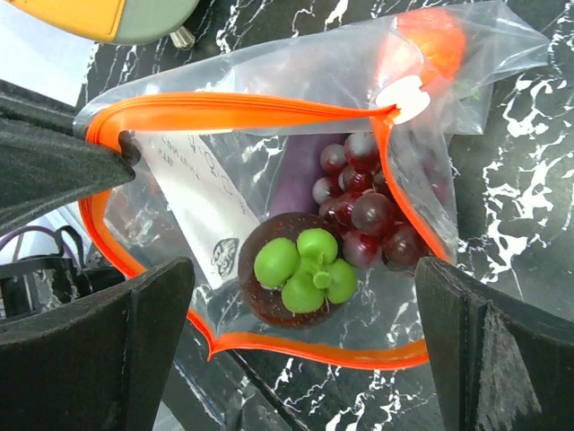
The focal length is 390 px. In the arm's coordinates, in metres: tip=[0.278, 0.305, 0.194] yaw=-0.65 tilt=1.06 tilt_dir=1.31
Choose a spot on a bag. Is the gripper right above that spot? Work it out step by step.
Bag: at (230, 121)
Spot straight below the gripper: (358, 260)
Offset right in the picture ~ 0.004 m
Offset up in the picture ~ 0.044 m
Picture right, in the arm's axes = (cos(yaw), sin(yaw)) = (cos(-0.65), sin(-0.65)) = (0.796, -0.605)
Picture up, in the arm's axes = (-sin(yaw), cos(yaw)) = (0.605, 0.796)
Move = offset right * picture right + offset up * picture up = 0.004 * (0.796, -0.605) + 0.044 * (0.605, 0.796) = (0.030, 0.033) m
New position = tip + move = (0.278, 0.305) + (0.030, 0.033) = (0.308, 0.338) m
Distance to move = sqrt(0.030**2 + 0.033**2) = 0.045 m
Lined up (within 0.02 m)? 0.045 >= 0.02, so no
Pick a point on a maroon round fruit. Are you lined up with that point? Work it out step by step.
Maroon round fruit: at (373, 217)
Spot straight below the gripper: (358, 260)
Offset right in the picture ~ 0.011 m
Offset up in the picture ~ 0.021 m
Picture right, in the arm's axes = (cos(yaw), sin(yaw)) = (cos(-0.65), sin(-0.65)) = (0.796, -0.605)
Picture up, in the arm's axes = (-sin(yaw), cos(yaw)) = (0.605, 0.796)
Move = offset right * picture right + offset up * picture up = 0.011 * (0.796, -0.605) + 0.021 * (0.605, 0.796) = (0.021, 0.010) m
New position = tip + move = (0.278, 0.305) + (0.021, 0.010) = (0.299, 0.315) m
Distance to move = sqrt(0.021**2 + 0.010**2) = 0.023 m
Lined up (within 0.02 m)? 0.023 >= 0.02, so no
